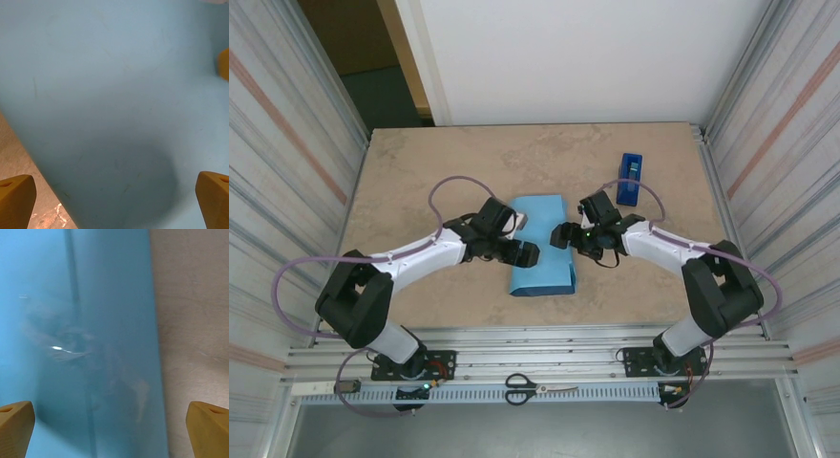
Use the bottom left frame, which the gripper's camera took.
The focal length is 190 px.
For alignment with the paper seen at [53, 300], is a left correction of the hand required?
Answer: Yep.
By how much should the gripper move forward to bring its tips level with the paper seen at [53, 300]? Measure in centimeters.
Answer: 1.7
